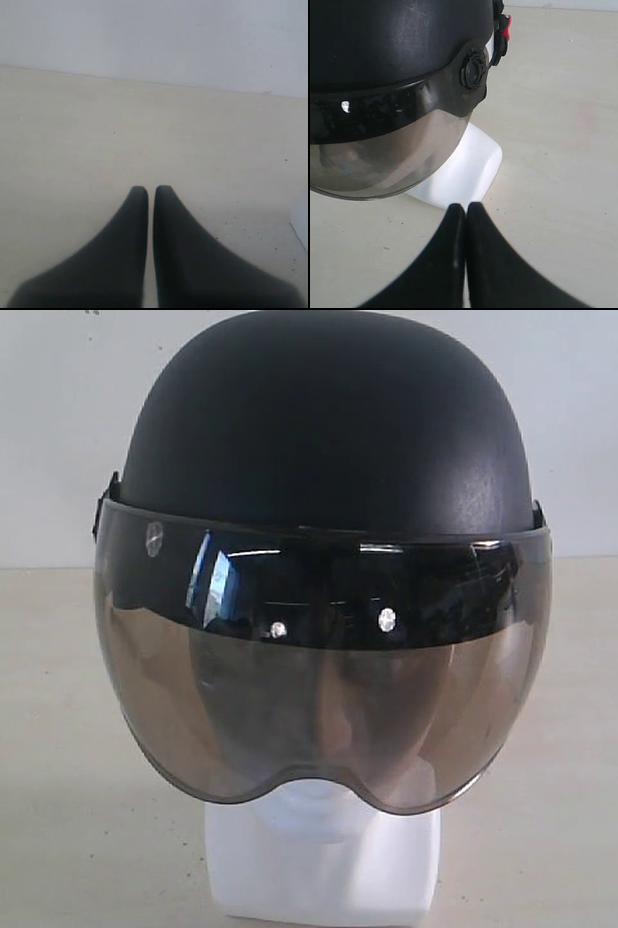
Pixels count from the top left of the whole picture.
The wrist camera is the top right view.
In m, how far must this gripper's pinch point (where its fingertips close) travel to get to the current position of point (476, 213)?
0.017

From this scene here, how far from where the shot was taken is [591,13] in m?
0.659

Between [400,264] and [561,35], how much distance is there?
534 mm

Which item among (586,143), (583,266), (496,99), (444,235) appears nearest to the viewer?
(444,235)

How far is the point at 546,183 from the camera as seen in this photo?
49.4 cm

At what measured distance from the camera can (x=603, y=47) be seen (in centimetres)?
60.6

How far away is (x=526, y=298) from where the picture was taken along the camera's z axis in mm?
62

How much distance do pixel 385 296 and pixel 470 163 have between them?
399 mm

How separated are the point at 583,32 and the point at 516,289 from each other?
2.213 feet

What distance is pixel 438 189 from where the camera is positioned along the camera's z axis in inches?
18.03

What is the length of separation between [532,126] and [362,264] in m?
0.355

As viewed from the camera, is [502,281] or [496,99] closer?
[502,281]

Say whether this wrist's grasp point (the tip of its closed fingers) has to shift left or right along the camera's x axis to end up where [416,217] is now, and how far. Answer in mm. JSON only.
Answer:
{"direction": "left", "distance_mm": 76}

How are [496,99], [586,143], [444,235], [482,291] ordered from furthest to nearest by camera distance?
[496,99] > [586,143] > [444,235] > [482,291]

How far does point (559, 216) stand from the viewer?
46.5cm

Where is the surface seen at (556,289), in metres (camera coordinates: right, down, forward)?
(0.019, 0.028, 0.066)

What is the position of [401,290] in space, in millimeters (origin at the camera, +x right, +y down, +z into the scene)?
(-13, 28, 66)

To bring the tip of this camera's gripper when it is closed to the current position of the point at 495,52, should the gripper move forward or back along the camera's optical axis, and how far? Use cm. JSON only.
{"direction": "forward", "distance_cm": 20.4}

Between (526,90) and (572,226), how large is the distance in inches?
10.52

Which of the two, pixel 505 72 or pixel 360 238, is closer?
pixel 360 238

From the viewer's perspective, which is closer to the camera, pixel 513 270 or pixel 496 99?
pixel 513 270

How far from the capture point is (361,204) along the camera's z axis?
551 mm

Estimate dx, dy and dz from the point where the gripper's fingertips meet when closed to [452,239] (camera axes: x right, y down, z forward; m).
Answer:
(-0.003, -0.003, -0.032)

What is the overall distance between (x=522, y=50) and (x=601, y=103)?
0.203 metres

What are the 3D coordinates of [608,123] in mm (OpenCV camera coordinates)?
(238, -50, 521)

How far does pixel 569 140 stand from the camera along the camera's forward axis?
52.3 cm

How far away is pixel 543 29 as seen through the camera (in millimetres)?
668
